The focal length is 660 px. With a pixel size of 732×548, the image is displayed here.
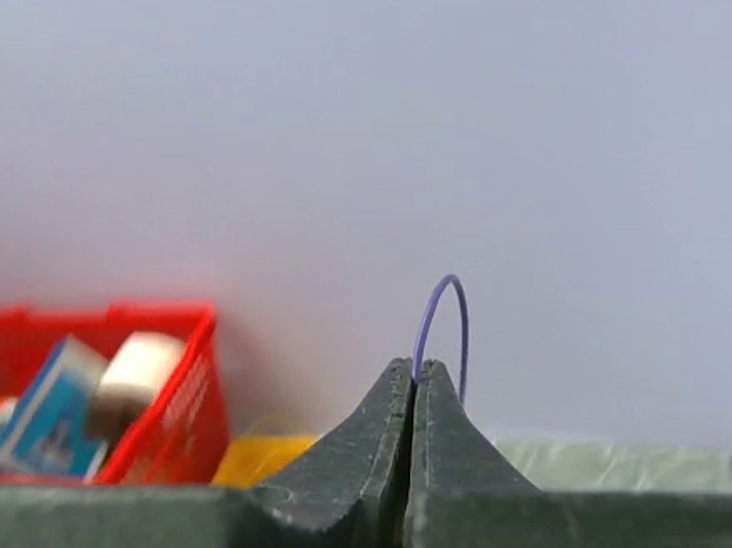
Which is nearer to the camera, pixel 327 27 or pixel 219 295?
pixel 327 27

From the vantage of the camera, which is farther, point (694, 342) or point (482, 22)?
point (694, 342)

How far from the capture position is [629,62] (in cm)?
60.9

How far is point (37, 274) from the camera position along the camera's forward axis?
0.955 metres

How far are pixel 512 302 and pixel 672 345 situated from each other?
20.5 centimetres

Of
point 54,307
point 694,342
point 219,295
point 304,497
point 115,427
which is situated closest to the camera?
point 304,497

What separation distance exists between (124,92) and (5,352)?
47.9 centimetres

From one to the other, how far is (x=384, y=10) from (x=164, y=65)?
249 millimetres

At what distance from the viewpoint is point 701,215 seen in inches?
26.38

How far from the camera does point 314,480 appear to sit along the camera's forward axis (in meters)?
0.081

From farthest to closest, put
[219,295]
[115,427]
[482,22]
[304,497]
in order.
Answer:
[219,295] → [115,427] → [482,22] → [304,497]

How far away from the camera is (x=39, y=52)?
29.74 inches

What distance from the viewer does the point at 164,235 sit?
33.94 inches

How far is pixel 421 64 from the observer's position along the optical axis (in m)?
0.662

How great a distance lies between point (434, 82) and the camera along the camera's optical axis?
669 millimetres

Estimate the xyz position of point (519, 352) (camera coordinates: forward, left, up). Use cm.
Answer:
(83.7, -20.0, -10.2)

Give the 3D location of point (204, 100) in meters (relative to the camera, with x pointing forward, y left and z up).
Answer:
(0.743, 0.174, 0.189)

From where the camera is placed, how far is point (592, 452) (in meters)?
0.877

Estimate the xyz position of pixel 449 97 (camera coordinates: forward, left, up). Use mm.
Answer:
(673, -86, 181)

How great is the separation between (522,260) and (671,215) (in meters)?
0.172

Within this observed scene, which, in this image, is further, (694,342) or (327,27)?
(694,342)

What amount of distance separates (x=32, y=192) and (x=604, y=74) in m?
0.702

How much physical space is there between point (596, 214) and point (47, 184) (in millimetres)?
666
